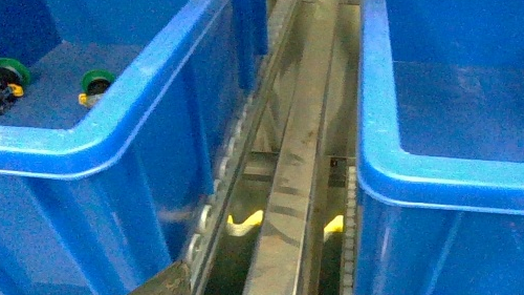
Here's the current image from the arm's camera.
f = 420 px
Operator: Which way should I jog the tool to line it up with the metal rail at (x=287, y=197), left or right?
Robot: From what I can see, left.
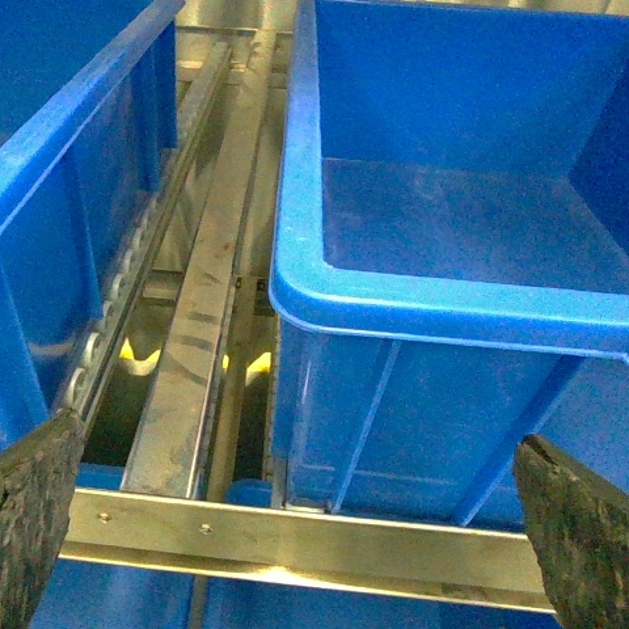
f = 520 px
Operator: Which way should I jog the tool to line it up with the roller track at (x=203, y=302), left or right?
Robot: From what I can see, left.
